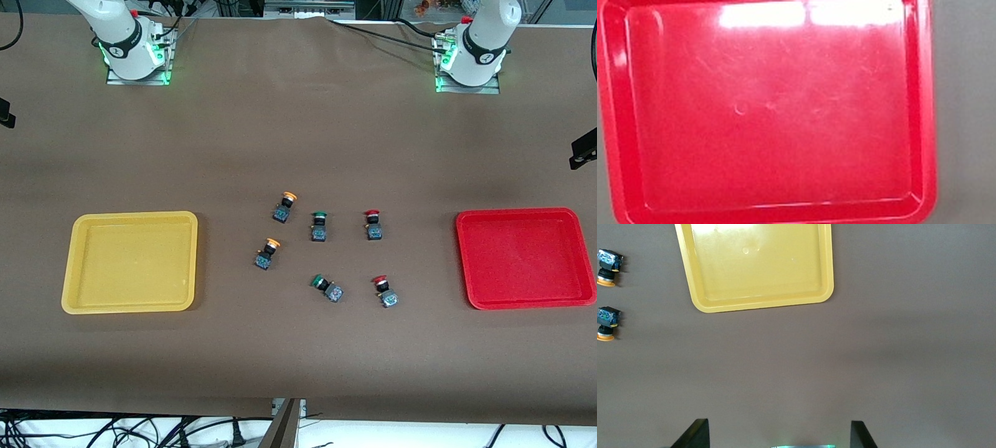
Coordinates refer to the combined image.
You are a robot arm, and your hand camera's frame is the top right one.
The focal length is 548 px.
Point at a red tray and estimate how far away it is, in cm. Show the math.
Location: (762, 99)
Opposite edges: (602, 112), (934, 93)
Size in pixels = sqrt((934 - 602)^2 + (112 - 93)^2) = 333 px
Physical size ≈ 33.7 cm
Depth = focal length * physical size / size in pixels = 548 * 33.7 / 333 = 55.5 cm
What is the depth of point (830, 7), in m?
0.566
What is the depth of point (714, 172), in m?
0.598
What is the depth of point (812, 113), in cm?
58.7
